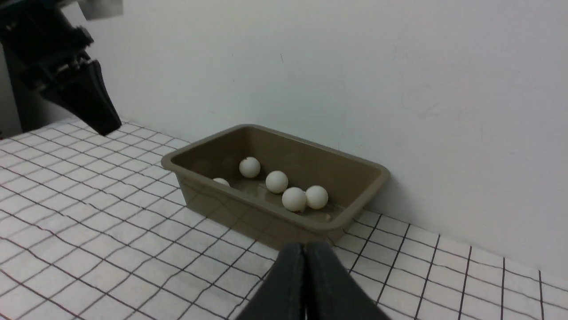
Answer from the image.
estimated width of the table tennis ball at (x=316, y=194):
4 cm
